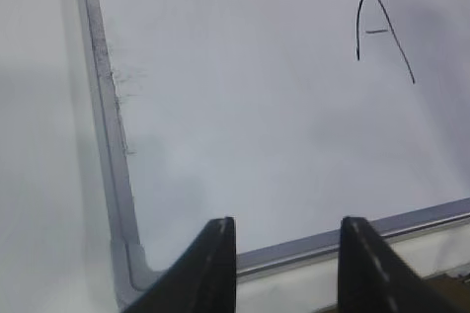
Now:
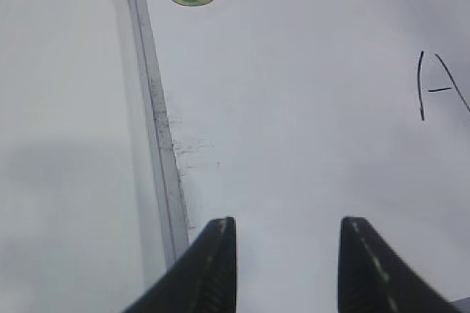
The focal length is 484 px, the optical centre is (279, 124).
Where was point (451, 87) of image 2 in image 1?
[388, 29]
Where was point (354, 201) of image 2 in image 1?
[289, 133]
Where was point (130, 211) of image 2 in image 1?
[68, 136]
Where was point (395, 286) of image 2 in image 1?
on the gripper
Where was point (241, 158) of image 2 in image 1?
[181, 88]
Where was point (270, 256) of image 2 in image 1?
[206, 180]
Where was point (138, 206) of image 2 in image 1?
[76, 131]
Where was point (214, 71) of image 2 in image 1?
[156, 1]
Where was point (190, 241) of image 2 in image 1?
[128, 165]
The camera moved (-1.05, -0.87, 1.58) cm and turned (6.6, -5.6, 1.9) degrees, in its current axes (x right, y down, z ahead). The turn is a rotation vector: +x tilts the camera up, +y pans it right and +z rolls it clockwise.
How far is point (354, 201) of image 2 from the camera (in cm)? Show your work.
In image 1: (289, 133)
Lens distortion: small
Corrected for the turn = (289, 133) rotated by (-6.6, 5.6, -1.9) degrees = (338, 188)
Shift in x = 338 - 354 = -16 px
Pixels from centre = 338 - 279 = 59 px
Depth = (focal length · move right - pixels from centre · move ahead) / shift = (484 · (-1.05) - 59 · 1.58) / (-16) = (-508.2 - 93.22) / (-16) = -601.42 / (-16) = 37.6 cm
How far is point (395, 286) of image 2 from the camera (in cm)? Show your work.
In image 1: it moves with the camera, so can't triangulate
Depth by eye ≈ 8.5 cm
